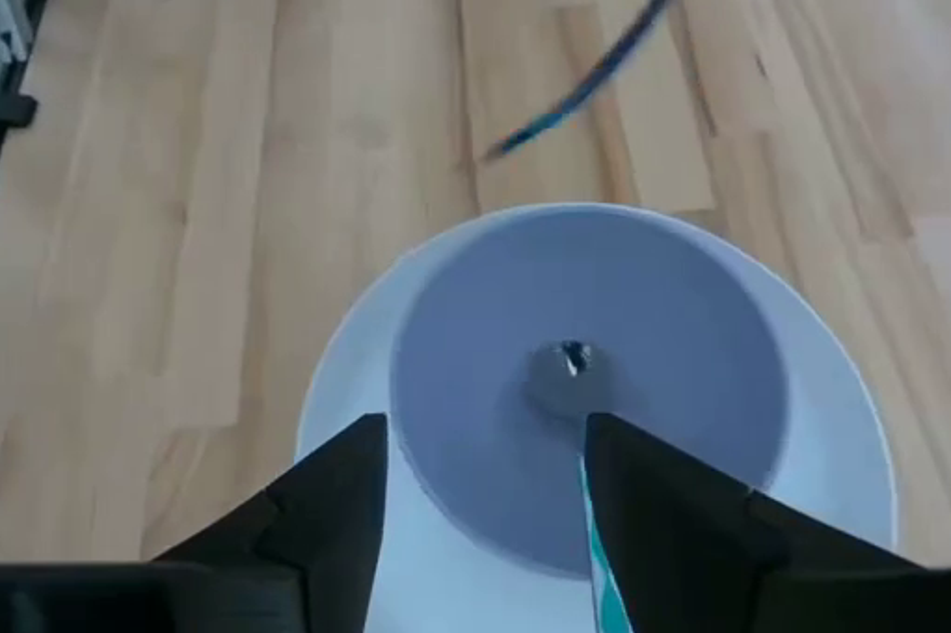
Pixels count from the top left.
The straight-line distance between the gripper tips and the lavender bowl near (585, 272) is 18.4 centimeters.
